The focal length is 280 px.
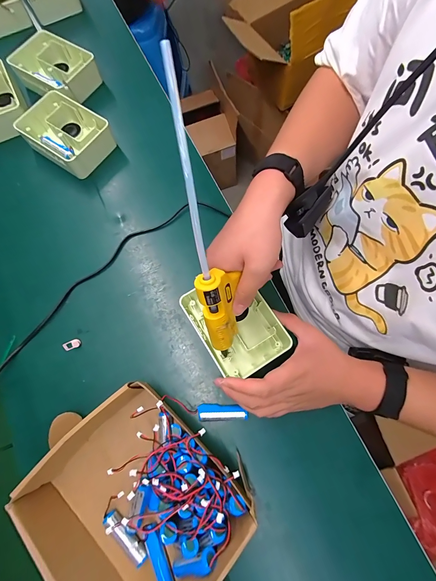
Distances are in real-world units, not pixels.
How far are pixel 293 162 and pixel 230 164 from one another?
947 millimetres

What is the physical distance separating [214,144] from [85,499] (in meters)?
1.120

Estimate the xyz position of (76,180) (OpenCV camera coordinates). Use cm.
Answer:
(-25.8, -20.1, 50.7)

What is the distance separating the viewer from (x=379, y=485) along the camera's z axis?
36.8cm

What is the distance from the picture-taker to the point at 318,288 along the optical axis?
0.435 meters

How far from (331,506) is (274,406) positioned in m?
0.155

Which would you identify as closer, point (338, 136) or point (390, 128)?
point (390, 128)

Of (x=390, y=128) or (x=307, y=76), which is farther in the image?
(x=307, y=76)

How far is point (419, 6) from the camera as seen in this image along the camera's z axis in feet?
0.686

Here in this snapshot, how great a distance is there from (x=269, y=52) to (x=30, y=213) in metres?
0.976

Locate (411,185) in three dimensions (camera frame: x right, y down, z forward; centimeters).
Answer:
(17.0, -9.2, 24.4)

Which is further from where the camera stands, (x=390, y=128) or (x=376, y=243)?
(x=376, y=243)

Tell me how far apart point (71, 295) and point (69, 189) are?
202mm

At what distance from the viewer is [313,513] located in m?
0.359

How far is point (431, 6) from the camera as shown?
0.659 ft

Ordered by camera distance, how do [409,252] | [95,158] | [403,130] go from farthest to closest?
[95,158] → [409,252] → [403,130]

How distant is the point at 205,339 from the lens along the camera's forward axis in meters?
0.390

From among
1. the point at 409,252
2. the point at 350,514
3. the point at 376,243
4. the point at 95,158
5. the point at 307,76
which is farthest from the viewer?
the point at 307,76

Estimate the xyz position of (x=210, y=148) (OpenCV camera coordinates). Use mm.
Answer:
(-28, -553, 1079)

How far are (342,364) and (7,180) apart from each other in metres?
0.638

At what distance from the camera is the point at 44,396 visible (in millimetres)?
403

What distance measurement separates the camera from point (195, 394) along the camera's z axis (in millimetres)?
402

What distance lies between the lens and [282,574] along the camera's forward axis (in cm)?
33.9
